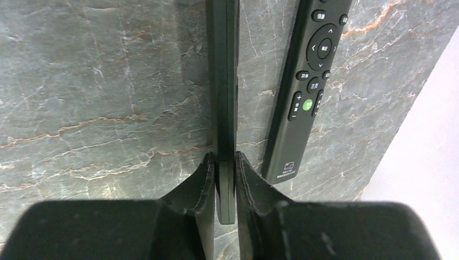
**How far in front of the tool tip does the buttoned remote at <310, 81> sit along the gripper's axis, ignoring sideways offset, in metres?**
About 0.046 metres along the axis.

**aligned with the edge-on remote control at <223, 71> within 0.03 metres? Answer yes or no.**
no

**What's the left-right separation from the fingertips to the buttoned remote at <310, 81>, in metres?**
That's 0.058 metres to the right.

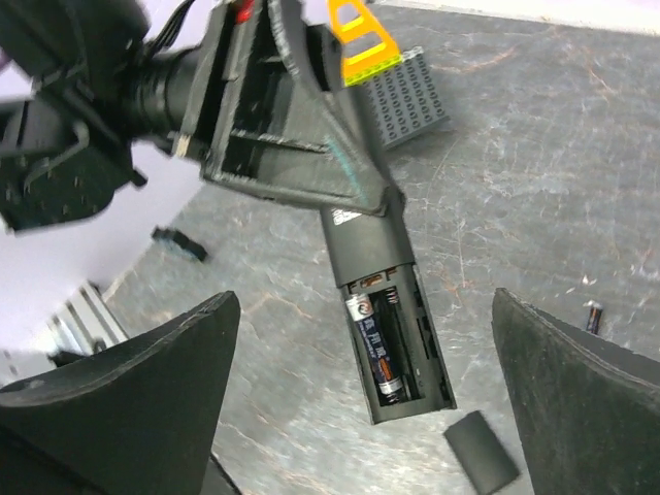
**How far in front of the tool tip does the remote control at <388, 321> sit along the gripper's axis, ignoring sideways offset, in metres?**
About 0.014 metres along the axis.

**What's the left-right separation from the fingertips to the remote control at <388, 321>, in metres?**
That's 0.010 metres to the right.

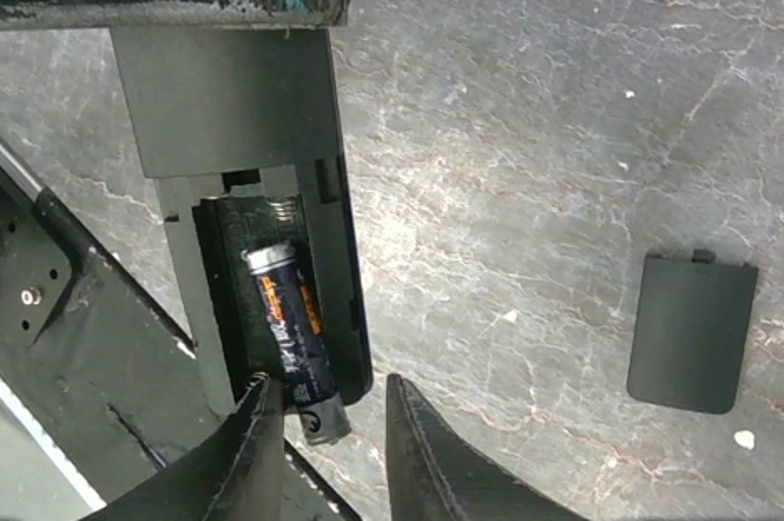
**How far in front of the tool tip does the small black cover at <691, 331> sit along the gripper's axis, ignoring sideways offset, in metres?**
About 0.081 metres along the axis.

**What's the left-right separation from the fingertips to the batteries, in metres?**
That's 0.009 metres to the left.

